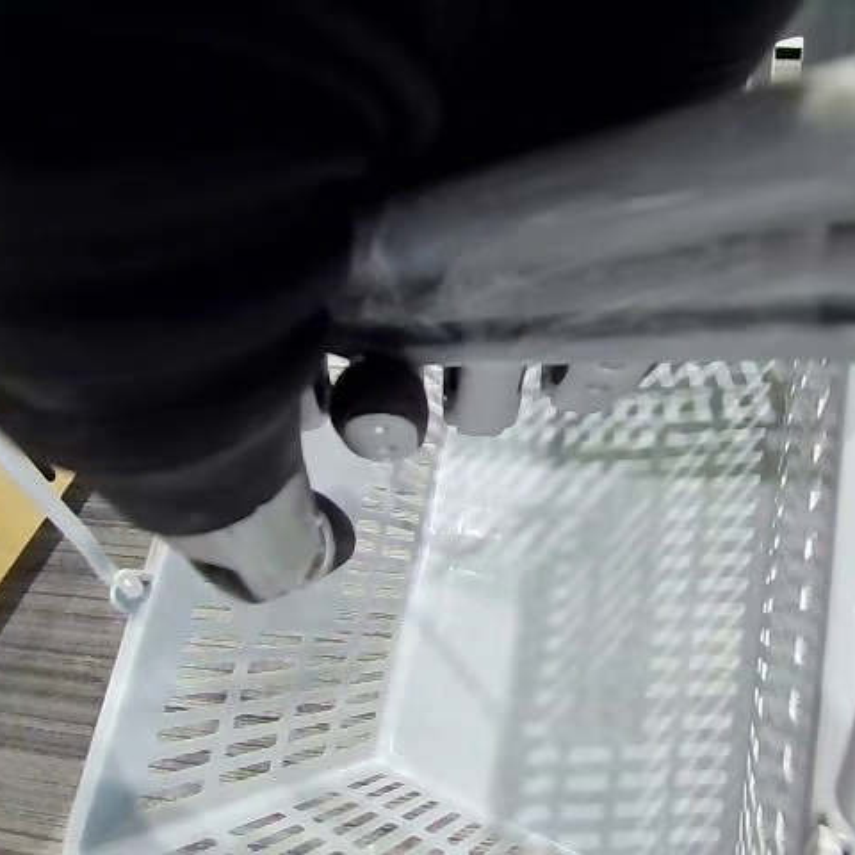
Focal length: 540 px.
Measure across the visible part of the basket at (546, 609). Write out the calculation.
True span ~ 22.8 cm
Endpoints: (134, 609), (825, 609)
Span in pixels = 825 - 134 = 691 px
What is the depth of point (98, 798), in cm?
20.3
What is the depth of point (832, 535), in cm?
15.8
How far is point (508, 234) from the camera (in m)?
0.064
